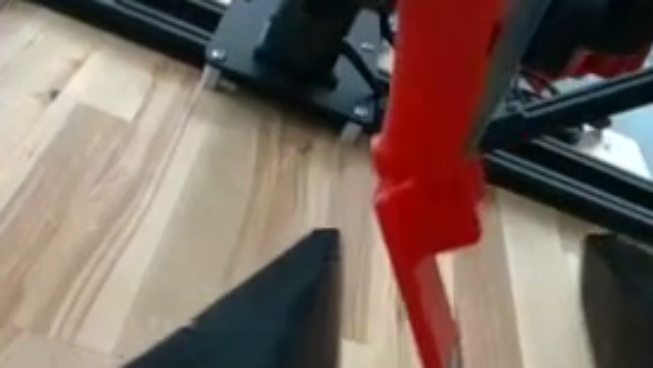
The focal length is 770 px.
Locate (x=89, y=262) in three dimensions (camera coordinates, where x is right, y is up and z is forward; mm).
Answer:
(-115, -38, 391)

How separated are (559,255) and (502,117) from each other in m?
0.111

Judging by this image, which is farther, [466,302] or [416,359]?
[466,302]

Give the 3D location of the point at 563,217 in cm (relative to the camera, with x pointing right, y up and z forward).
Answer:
(19.1, -2.6, 60.2)

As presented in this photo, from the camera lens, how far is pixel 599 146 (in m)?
0.706

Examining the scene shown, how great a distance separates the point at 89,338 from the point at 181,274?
0.208 feet

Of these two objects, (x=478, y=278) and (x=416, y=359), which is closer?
(x=416, y=359)

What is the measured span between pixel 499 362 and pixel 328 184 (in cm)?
15.8

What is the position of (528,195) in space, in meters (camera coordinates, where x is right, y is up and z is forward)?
(0.162, -0.009, 0.602)

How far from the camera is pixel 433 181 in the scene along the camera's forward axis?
9.0 centimetres

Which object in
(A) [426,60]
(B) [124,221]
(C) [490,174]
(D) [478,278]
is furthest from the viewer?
(C) [490,174]

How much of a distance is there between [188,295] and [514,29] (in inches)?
13.17

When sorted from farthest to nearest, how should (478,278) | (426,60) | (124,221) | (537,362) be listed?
(478,278), (537,362), (124,221), (426,60)

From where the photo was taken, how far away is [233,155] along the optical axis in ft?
1.636

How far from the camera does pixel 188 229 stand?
43.4cm

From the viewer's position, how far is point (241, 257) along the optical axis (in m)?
0.433

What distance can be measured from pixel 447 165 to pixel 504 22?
0.018m

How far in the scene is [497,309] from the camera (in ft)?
1.588

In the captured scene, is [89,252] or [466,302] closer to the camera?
[89,252]

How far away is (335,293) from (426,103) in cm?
2.8

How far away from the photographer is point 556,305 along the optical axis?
0.512 metres

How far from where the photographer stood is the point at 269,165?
50.4 centimetres

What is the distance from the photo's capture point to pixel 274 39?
562 mm
